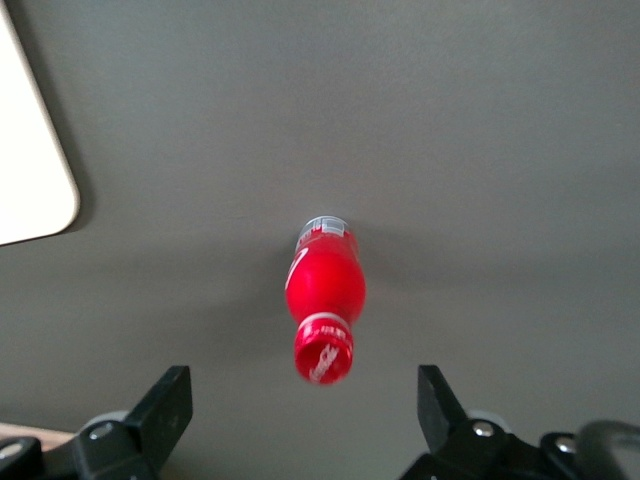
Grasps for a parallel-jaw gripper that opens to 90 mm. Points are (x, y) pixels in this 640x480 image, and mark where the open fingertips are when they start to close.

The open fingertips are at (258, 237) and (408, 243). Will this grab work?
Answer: No

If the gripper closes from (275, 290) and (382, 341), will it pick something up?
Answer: Yes

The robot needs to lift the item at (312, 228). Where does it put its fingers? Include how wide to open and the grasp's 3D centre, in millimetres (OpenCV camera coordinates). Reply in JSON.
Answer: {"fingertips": [[275, 314], [373, 314]], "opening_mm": 49, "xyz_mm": [0, 37, 196]}

